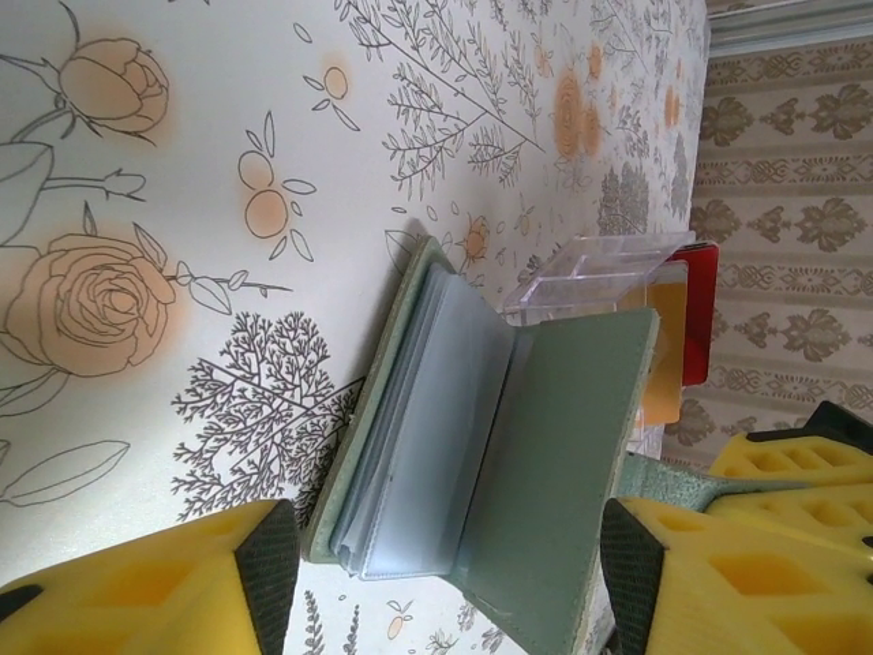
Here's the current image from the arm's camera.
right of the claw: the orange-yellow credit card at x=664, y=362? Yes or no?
Yes.
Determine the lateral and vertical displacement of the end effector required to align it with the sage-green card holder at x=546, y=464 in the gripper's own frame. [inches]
Right: 1.2 inches and down: 1.6 inches.
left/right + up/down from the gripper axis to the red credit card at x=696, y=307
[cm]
Right: 13.7 centimeters and down: 4.4 centimeters.
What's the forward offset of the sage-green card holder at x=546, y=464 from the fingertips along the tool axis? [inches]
2.4 inches.
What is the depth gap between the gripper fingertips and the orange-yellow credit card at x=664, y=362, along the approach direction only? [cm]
17.5 centimeters.
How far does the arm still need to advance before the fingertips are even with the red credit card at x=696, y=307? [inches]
7.7 inches.
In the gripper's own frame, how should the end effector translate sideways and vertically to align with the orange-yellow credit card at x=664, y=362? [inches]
Right: 4.5 inches and down: 2.6 inches.
